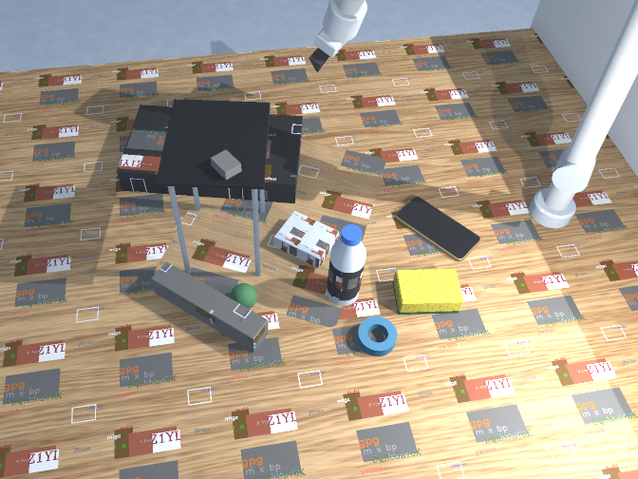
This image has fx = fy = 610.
I need to know: is the point at (140, 251) nearer the camera than the block near (226, 164) is? Write 1 for yes and 0 for no.
=> 0
Could you tell me how far apart the point at (140, 251) and the bottle near (346, 266) really are? Answer in cm. Just the number.
=> 36.9
Which is closer to where the photo was taken from, the box near (211, 306) or the point at (542, 52)?
=> box near (211, 306)
Give the depth of the point at (206, 314) relative to the camera. Answer in cm. Just the number.
=> 91.9
If you stretched a string from the block near (226, 164) straight to the box near (211, 306), how long would it be? Answer in cm. Just the number.
=> 23.2
For this image, determine the depth of the bottle near (346, 266). Answer in cm. Just the number.
=> 89.6
From where this photo was taken, how far away is the point at (391, 350)? Answer in cm. Just the number.
=> 93.6
The point at (375, 216) — depth? Answer in cm. Just the number.
=> 110.3
